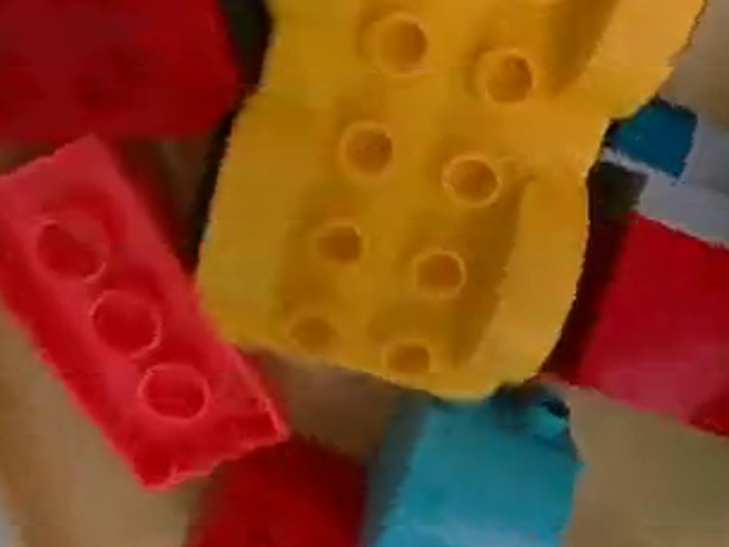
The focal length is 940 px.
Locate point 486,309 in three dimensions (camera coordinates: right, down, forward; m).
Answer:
(0.020, 0.006, 0.148)

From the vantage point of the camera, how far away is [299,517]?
0.585ft

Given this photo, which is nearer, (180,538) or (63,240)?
(63,240)

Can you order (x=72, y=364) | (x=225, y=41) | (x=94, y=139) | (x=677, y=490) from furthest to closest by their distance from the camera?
(x=677, y=490)
(x=72, y=364)
(x=94, y=139)
(x=225, y=41)

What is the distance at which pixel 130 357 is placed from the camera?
17.5cm

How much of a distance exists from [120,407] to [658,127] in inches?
4.37

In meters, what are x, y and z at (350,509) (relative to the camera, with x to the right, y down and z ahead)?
(-0.003, 0.047, 0.183)

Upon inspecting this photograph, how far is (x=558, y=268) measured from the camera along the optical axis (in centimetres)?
14.6

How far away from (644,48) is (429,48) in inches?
1.21

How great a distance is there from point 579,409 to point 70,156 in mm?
110

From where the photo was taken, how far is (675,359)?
5.95 inches

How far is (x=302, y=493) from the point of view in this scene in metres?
0.18

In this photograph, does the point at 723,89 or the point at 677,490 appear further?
the point at 677,490

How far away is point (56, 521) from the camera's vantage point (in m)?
0.20

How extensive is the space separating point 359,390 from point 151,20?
0.09 meters

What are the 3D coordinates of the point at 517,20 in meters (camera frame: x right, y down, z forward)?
(0.022, -0.037, 0.136)

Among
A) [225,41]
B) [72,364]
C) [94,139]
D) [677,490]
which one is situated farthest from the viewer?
[677,490]

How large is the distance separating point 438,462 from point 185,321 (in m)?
0.05

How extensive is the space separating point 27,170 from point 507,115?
8.0 centimetres

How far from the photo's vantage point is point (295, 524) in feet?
0.59

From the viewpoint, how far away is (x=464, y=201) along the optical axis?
0.15 metres

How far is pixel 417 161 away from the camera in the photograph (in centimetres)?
14.6
